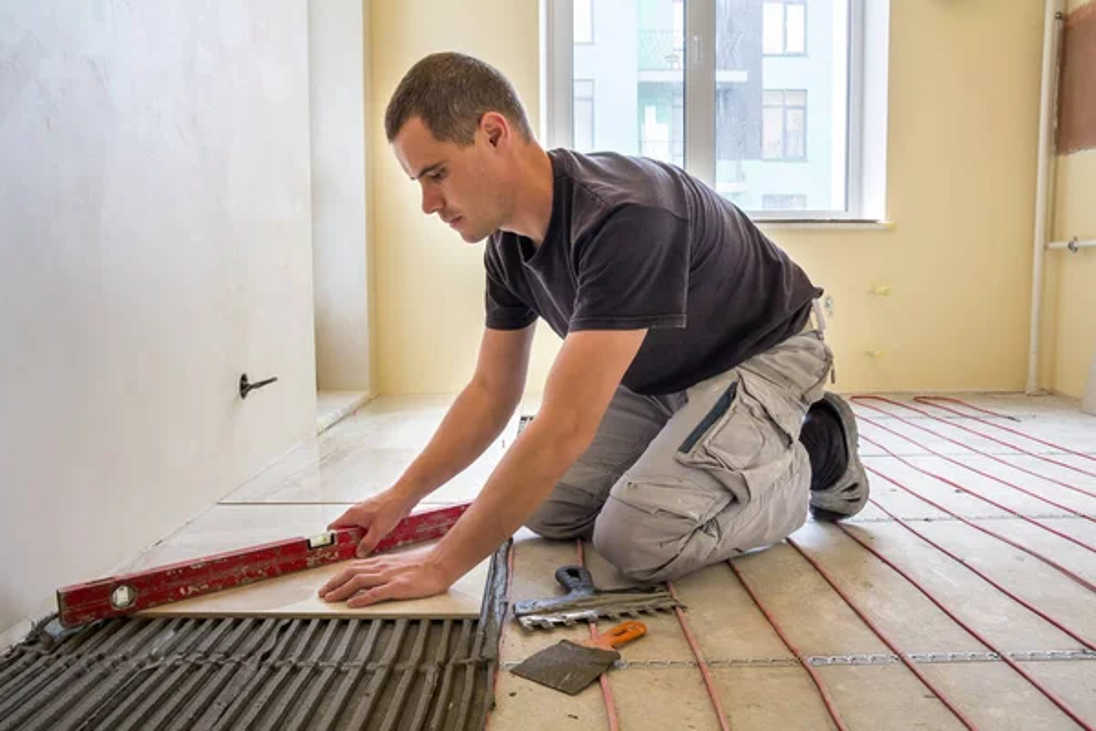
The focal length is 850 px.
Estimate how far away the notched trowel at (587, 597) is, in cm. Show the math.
Edges: (512, 614), (669, 590)
Real size across the line of sight: about 26.3 cm
Size in the image = sqrt((669 - 512)^2 + (614 - 590)^2) = 159 px
Depth = focal length * real size / size in the image = 850 * 26.3 / 159 = 140.6 cm
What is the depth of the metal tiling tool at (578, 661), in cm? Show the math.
Edges: (528, 680), (644, 623)
Real size across the line of sight: about 18.2 cm
Size in the image = sqrt((644 - 528)^2 + (680 - 623)^2) = 129 px
Depth = focal length * real size / size in the image = 850 * 18.2 / 129 = 119.9 cm
